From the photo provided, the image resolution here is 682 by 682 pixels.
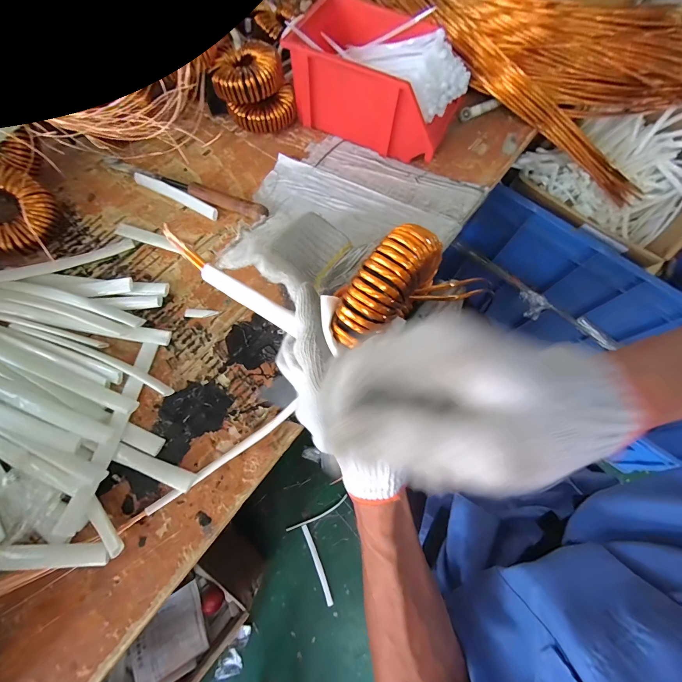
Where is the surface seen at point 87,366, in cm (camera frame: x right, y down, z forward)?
(-29.4, 3.0, 36.4)

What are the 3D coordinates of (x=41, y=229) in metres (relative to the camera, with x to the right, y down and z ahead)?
(-0.394, -0.147, 0.413)

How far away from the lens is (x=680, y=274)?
2.511 ft

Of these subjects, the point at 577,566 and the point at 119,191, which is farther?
the point at 119,191

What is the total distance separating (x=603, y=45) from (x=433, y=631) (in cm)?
88.4

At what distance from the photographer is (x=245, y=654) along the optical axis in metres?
0.88

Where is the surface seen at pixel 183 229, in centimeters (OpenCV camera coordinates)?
(-22.6, -15.9, 45.2)

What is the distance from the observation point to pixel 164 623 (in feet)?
2.23

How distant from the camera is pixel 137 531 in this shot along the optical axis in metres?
0.32

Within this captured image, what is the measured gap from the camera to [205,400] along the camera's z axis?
36.9 centimetres

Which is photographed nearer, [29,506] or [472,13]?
[29,506]

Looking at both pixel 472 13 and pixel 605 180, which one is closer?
pixel 472 13

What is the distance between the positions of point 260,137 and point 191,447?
49.7 cm

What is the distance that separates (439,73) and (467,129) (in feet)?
0.46

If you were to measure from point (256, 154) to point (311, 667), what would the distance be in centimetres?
130.8

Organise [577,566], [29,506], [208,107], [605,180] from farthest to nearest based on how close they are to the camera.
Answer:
[605,180] → [208,107] → [29,506] → [577,566]

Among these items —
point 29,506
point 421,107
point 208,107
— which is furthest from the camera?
point 208,107

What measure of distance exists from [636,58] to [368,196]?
531mm

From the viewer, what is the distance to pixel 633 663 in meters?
0.17

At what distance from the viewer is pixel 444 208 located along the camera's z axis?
48.1 cm

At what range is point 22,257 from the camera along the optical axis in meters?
0.42

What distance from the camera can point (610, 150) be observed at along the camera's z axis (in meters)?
0.69

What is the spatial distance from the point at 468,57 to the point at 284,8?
351 mm
